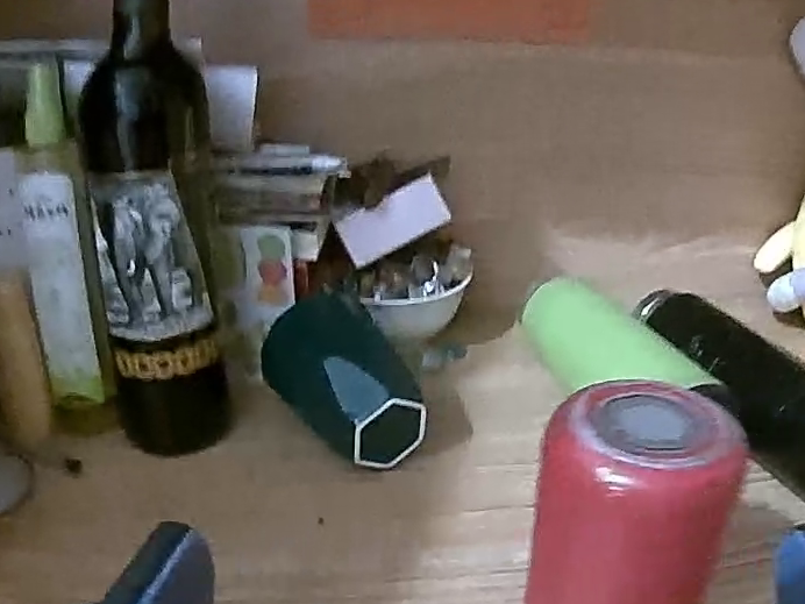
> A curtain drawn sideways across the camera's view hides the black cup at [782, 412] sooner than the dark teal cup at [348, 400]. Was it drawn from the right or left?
Right
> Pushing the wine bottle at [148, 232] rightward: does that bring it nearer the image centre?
Yes
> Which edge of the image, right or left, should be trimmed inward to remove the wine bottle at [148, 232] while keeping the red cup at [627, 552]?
Left
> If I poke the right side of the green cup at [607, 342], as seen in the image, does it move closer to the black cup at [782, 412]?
No
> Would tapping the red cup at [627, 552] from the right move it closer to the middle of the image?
Yes
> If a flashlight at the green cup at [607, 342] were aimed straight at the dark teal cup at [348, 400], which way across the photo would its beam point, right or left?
Left
